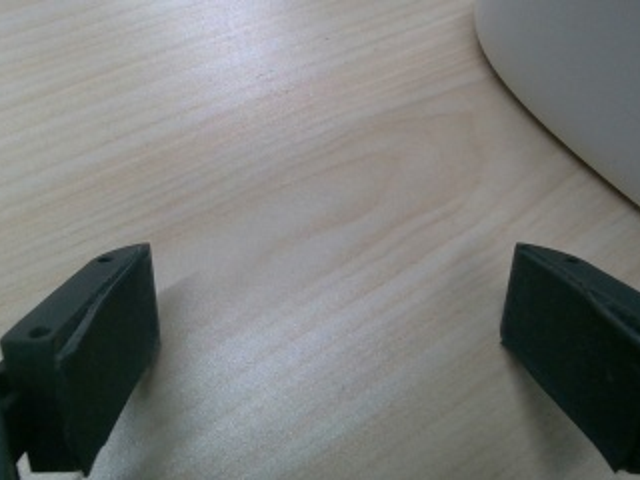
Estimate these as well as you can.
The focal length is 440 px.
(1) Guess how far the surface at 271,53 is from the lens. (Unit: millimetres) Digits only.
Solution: 160
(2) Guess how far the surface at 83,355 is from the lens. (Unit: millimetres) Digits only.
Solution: 62
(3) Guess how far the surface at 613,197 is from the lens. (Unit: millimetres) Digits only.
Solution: 140
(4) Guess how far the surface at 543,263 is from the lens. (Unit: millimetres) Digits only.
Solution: 86
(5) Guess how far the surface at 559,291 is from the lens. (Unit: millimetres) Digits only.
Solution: 82
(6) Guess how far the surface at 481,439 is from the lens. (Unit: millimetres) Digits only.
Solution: 104
